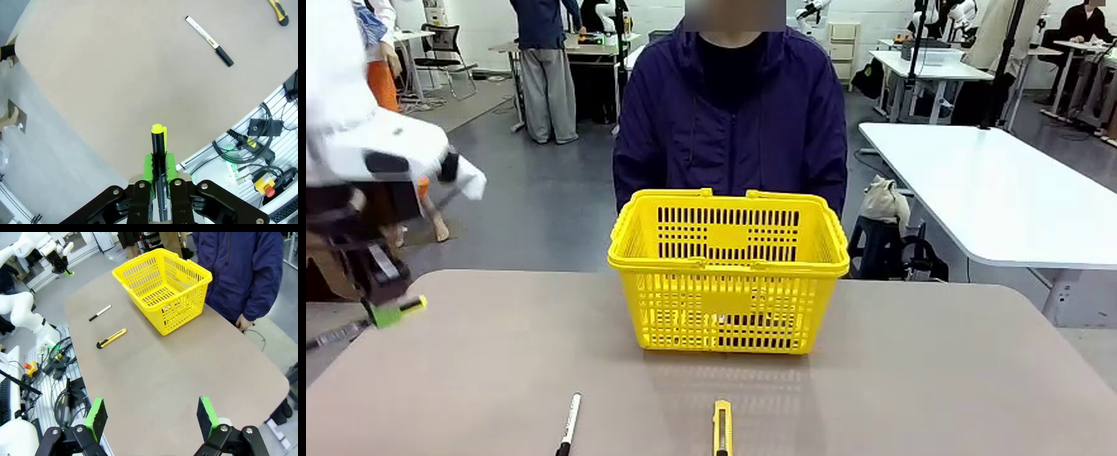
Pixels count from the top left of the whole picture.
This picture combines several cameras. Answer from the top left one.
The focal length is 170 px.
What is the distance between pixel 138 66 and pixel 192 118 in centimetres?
16.6

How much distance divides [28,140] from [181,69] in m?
2.003

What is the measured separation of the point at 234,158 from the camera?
52.1cm

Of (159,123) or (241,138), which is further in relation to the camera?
(241,138)

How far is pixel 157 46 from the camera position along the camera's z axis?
0.336 metres

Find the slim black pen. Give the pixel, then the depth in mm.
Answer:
(159, 154), 137 mm

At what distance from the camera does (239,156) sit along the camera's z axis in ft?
1.706

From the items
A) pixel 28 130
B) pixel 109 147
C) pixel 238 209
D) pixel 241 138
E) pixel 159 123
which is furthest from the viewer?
pixel 28 130

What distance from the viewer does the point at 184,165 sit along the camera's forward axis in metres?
0.578

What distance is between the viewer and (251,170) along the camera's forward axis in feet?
1.738

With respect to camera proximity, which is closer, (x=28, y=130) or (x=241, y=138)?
(x=241, y=138)

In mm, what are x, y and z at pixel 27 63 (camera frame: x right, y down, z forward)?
(-351, -145, 389)

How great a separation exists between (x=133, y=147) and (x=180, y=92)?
18.4 cm

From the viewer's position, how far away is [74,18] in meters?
0.333

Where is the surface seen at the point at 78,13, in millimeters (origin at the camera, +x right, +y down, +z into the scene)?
(-165, -236, 329)

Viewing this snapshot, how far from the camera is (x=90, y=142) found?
1.442 ft

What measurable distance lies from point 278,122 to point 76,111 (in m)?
0.656

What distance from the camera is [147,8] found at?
309mm
